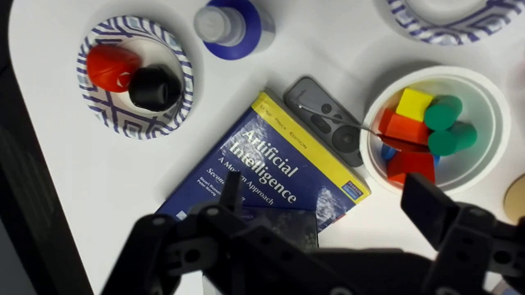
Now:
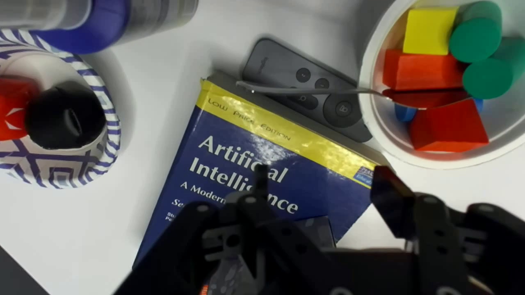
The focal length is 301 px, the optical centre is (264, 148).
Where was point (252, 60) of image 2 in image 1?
[295, 88]
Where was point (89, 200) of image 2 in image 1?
[136, 154]
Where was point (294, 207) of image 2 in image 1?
[293, 198]
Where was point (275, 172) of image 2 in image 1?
[288, 168]
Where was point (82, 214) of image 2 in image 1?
[126, 163]
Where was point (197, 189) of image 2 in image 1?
[228, 165]
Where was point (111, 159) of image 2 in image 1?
[175, 126]
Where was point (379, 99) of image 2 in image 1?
[373, 137]
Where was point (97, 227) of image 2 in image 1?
[132, 177]
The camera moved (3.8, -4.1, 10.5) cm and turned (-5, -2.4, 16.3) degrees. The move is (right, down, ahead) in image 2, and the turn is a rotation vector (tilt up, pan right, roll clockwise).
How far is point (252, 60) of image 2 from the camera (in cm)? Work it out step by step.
Match in image 1: (295, 88)
Lens distortion: small
With the camera's turn undone = (295, 88) rotated by (5, 2.4, -16.3) degrees = (286, 52)
Shift in x = 286 − 252 = 34 px
Pixels from centre = 286 − 264 = 22 px
Depth = (focal length × move right − pixels from centre × move ahead) ÷ shift = (301 × 3.8 − 22 × 10.5) ÷ 34 = (1143.8 − 231) ÷ 34 = 912.8 ÷ 34 = 26.8 cm
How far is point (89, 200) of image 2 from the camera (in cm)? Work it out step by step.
Match in image 1: (136, 154)
Lens distortion: small
With the camera's turn undone = (136, 154) rotated by (5, 2.4, -16.3) degrees = (154, 161)
Shift in x = 154 − 89 = 65 px
Pixels from centre = 154 − 264 = -110 px
Depth = (focal length × move right − pixels from centre × move ahead) ÷ shift = (301 × 3.8 − (-110) × 10.5) ÷ 65 = (1143.8 − (-1155)) ÷ 65 = 2298.8 ÷ 65 = 35.4 cm
